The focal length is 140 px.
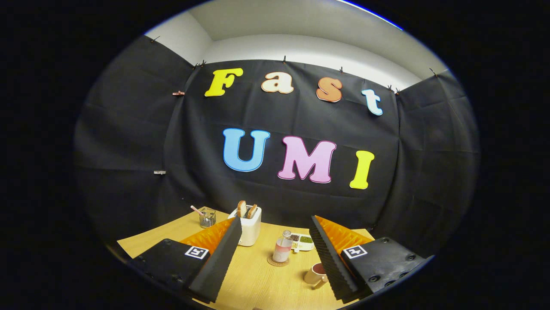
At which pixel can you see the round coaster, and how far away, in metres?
[276,264], 0.393 metres

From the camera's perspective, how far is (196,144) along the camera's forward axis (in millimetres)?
851

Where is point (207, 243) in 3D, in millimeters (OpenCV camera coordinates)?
(-56, 74, 81)

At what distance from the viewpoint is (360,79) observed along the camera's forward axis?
35.50 inches

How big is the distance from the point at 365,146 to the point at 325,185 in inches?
17.49

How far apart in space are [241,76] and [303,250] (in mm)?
1336

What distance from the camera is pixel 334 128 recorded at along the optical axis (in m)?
0.884

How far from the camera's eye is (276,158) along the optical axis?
2.859ft

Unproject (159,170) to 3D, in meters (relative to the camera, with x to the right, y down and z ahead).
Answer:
(-0.931, 0.084, 0.797)

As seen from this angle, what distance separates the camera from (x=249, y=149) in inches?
34.31

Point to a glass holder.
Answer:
[207, 217]

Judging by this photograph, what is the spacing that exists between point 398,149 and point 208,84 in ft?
5.624

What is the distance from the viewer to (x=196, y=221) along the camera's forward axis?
614mm

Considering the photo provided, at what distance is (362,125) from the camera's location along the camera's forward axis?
34.95 inches

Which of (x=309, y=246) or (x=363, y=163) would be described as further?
(x=363, y=163)

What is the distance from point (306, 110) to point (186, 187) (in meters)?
1.058

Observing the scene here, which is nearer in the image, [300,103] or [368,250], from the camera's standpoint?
[368,250]

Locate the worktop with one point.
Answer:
[258,280]

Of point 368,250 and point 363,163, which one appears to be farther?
point 363,163

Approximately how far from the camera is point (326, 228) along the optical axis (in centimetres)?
10.9

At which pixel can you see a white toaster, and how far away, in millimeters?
(249,225), 490 millimeters

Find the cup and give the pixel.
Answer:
(317,274)
